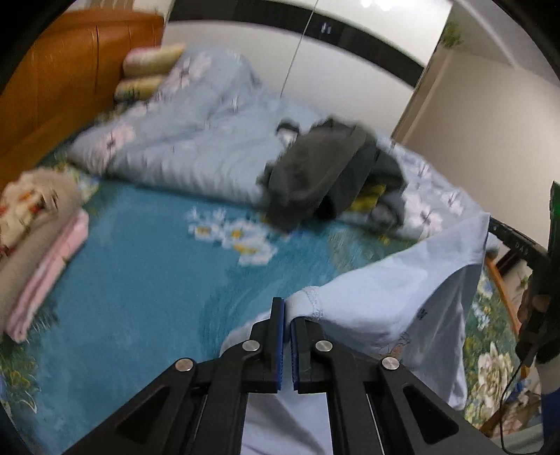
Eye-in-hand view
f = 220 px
**Question:** ok so the point at x=235, y=161 and the point at x=269, y=84, which one is further away from the camera in this shot
**Answer:** The point at x=269, y=84

**Question:** How far from the camera would you say the point at x=356, y=129 is? (Unit: meters)
**Answer:** 0.443 m

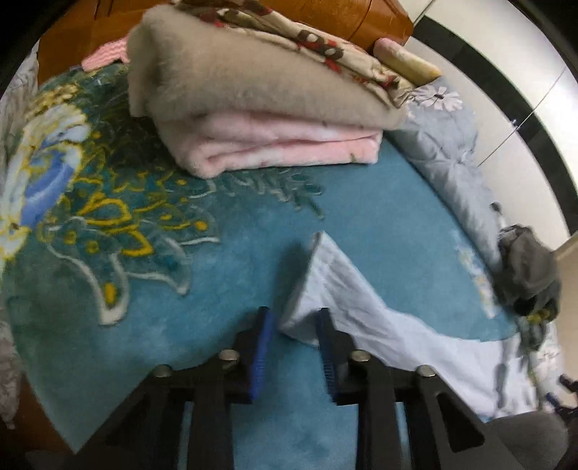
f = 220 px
**Question:** ok so the point at x=278, y=283 and the point at x=383, y=165, which one is further away from the camera in this shot
**Answer:** The point at x=383, y=165

**Question:** How far from the camera would you say the point at x=447, y=315 is? (Unit: meters)
**Answer:** 0.194 m

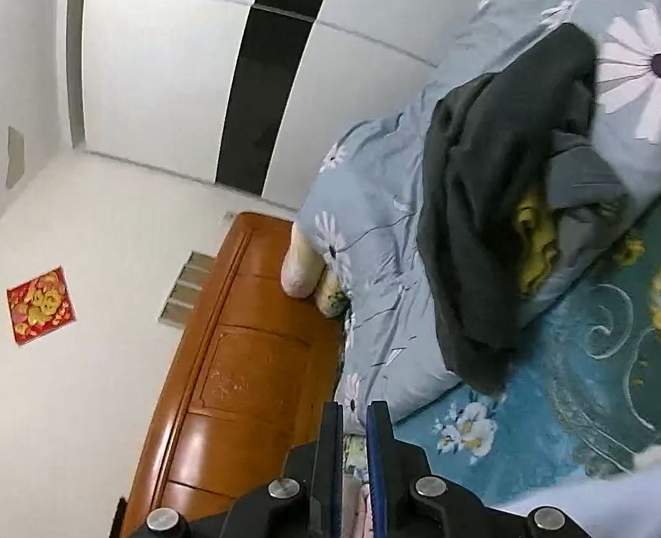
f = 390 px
**Question:** ok so the point at x=161, y=267 and the point at x=214, y=31, which one is further away from the camera in this shot
**Answer:** The point at x=161, y=267

**Question:** How far from the camera would you say the point at x=347, y=122 is? (Unit: meters)
**Answer:** 1.619 m

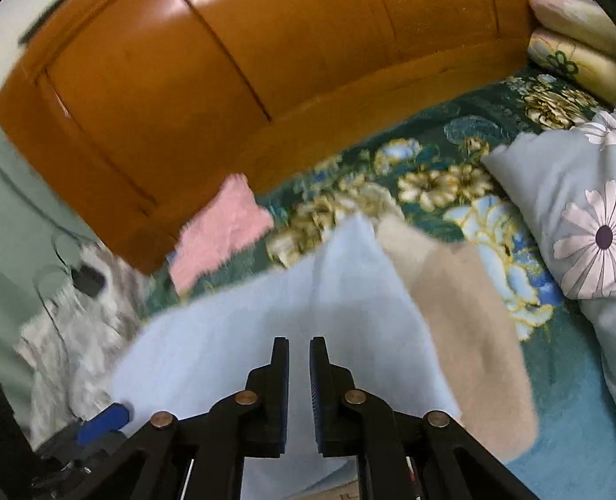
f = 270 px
**Question:** ok so the point at x=190, y=236 and the point at x=370, y=210, which one is further away from the camera in this shot
**Answer:** The point at x=190, y=236

**Question:** How far from the camera would you say the point at x=111, y=178 is? (Unit: meters)
**Answer:** 0.397 m

